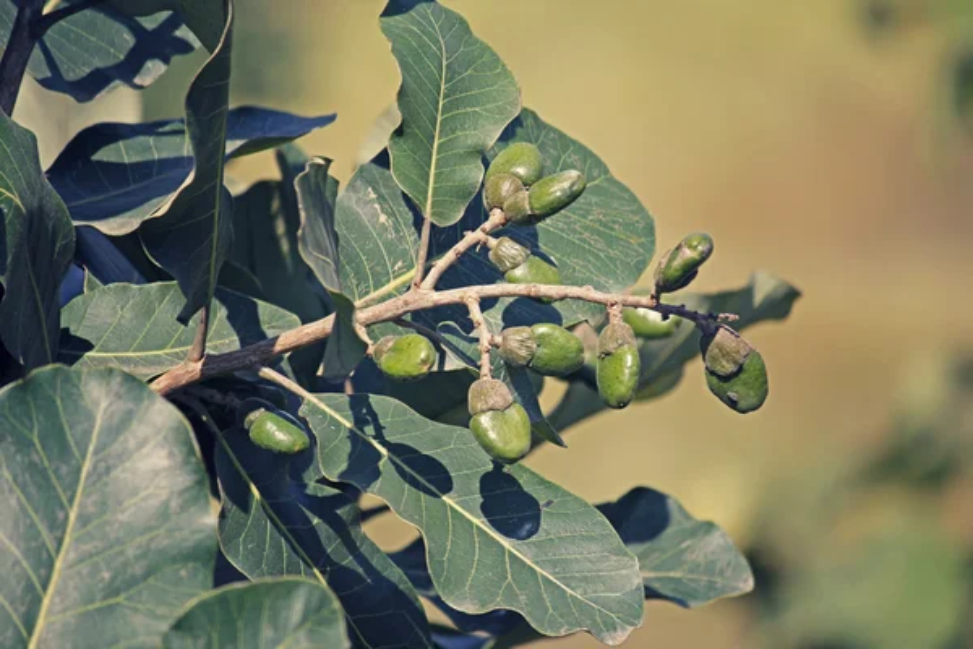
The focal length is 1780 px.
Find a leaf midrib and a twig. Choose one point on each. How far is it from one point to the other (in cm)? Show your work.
Leaf midrib: at (458, 507), depth ~ 62.7 cm
Twig: at (391, 313), depth ~ 58.7 cm
Gap across the image ~ 7.1 cm
Depth gap = 62.7 - 58.7 = 4.0 cm
Straight-line distance = sqrt(gap across the image**2 + depth gap**2) = sqrt(7.1**2 + 4.0**2) = 8.1 cm
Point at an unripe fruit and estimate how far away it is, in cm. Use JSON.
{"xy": [618, 365], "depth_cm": 57.6}
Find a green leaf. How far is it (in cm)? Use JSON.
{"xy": [480, 518], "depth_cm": 62.5}
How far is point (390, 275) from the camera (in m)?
0.659
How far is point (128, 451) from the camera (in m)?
0.527
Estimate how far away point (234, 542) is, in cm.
60.5
